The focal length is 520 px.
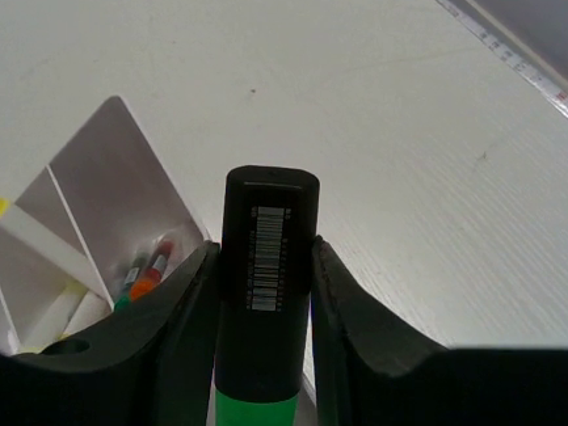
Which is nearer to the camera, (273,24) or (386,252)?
(386,252)

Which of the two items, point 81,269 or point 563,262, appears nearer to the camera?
point 81,269

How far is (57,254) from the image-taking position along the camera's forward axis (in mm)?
264

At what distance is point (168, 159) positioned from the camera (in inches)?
14.73

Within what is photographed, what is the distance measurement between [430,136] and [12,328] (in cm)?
27.8

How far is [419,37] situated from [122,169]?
25.6 cm

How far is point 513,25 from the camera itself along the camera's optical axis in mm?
390

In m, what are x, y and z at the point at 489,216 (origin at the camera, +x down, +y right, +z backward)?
(0.002, 0.132, -0.327)

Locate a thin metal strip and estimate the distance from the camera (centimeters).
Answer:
(551, 92), 36.6 centimeters

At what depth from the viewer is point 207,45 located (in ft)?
1.369

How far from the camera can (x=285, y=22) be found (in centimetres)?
41.8

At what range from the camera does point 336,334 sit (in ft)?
0.277

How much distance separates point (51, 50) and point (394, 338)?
446 millimetres

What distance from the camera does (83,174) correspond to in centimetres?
25.5

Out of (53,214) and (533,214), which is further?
(533,214)

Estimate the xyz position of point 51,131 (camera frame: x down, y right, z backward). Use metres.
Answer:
(-0.063, -0.181, -0.398)

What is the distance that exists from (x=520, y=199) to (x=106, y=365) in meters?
0.319

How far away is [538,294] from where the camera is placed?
0.303 m
